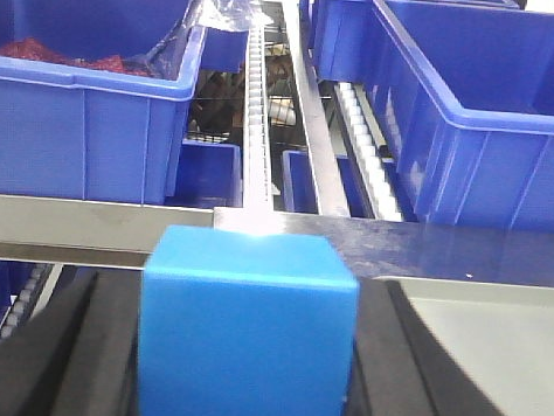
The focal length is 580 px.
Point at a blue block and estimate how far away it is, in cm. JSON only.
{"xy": [248, 317], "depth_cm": 9.1}
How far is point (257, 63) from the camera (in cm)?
110.9
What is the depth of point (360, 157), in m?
0.853
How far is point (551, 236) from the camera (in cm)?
65.8
